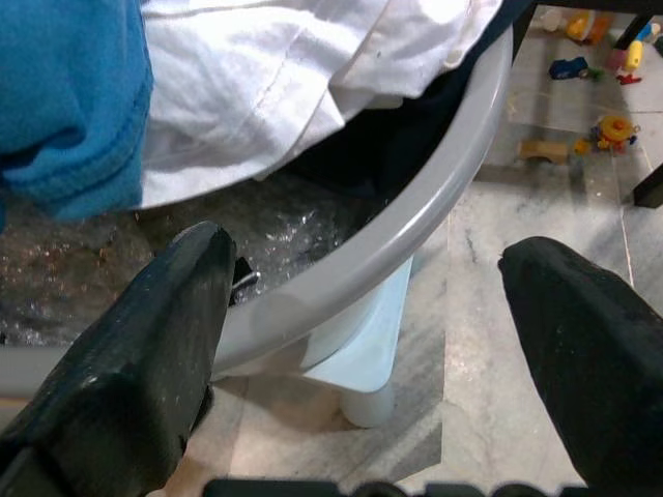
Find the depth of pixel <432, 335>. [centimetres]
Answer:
66.8 centimetres.
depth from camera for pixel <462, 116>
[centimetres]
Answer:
14.2 centimetres.
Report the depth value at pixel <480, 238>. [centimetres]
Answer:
73.4 centimetres.
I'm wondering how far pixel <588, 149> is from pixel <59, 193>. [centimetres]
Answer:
90.3 centimetres.
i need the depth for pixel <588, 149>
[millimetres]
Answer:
793 millimetres.
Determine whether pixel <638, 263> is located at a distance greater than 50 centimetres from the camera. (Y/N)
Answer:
Y.
